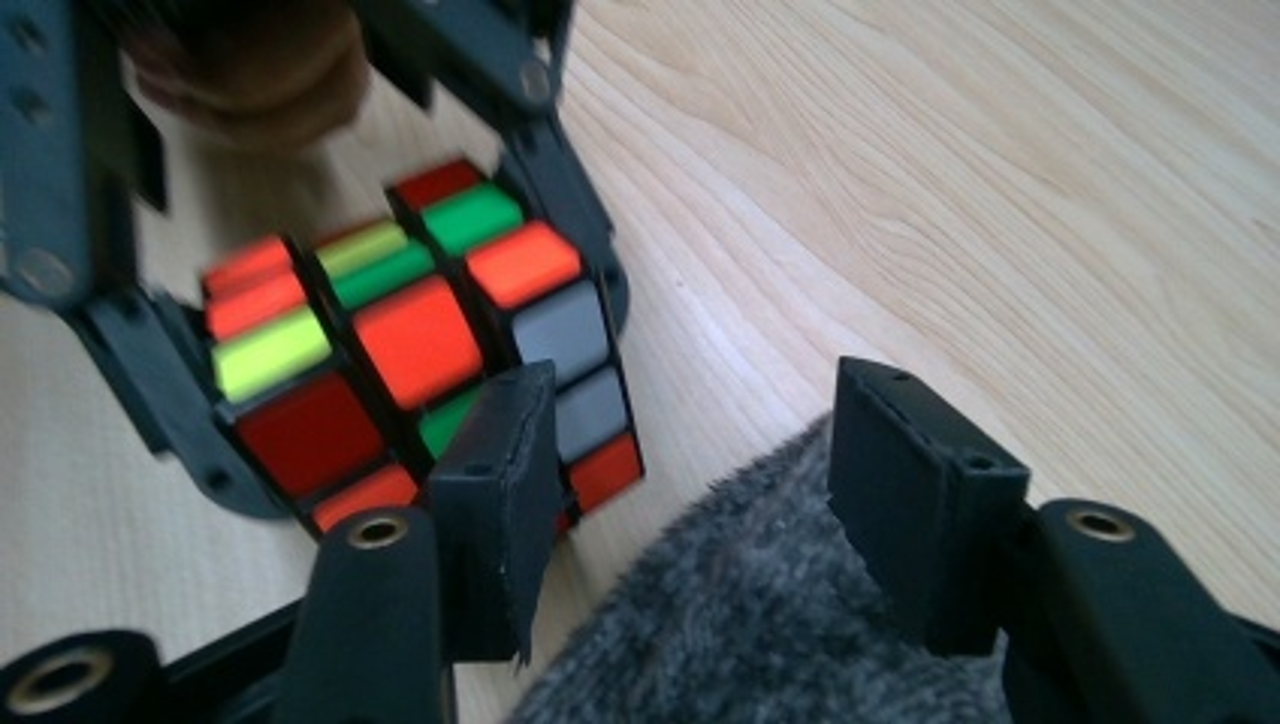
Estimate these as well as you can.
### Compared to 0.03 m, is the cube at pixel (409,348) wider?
Nope.

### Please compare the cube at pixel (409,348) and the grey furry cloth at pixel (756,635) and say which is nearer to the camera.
That's the cube.

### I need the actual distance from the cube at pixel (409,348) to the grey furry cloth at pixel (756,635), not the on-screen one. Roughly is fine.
It's about 0.08 m.

